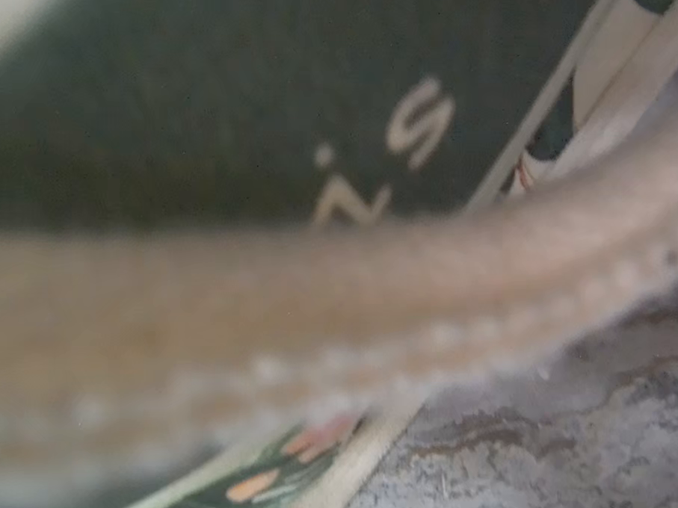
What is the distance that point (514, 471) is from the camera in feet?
0.433

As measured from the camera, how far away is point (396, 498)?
0.483ft

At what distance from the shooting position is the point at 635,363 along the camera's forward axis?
125 millimetres

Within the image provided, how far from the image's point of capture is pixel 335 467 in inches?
6.03

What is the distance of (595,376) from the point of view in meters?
0.129

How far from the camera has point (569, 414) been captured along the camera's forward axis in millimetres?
129

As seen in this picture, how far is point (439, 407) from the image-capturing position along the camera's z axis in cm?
14.9

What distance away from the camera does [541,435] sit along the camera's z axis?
131mm

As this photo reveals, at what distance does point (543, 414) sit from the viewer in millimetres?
133
